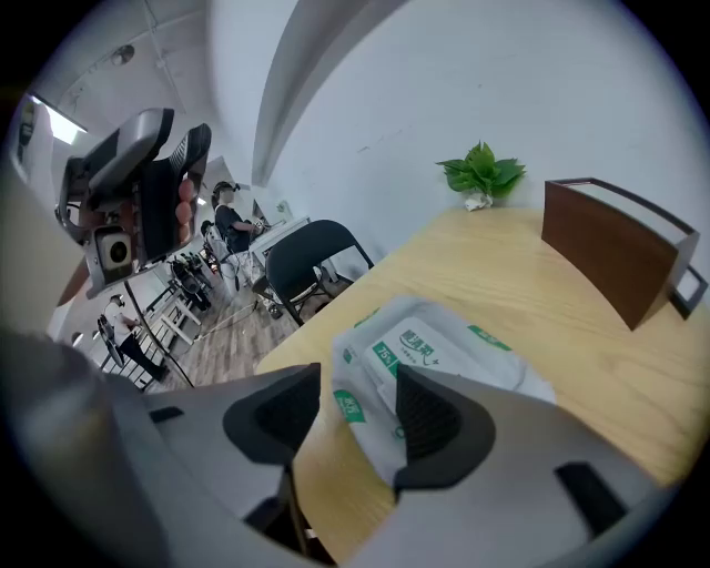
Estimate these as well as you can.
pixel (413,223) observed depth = 0.626 meters
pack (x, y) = (443,351)
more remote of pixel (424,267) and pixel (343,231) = pixel (343,231)
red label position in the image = not in the image
